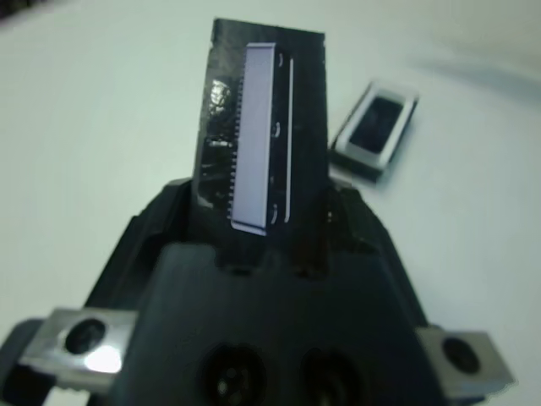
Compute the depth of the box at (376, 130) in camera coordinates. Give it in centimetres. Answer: Approximately 21.5 centimetres.
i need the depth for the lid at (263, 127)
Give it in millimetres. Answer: Approximately 100 millimetres.
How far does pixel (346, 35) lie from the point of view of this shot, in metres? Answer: Approximately 0.327 metres.
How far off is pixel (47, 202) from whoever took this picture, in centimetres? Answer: Approximately 19.1 centimetres.
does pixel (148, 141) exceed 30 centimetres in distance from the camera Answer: No.
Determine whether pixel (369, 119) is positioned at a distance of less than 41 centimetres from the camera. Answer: Yes.
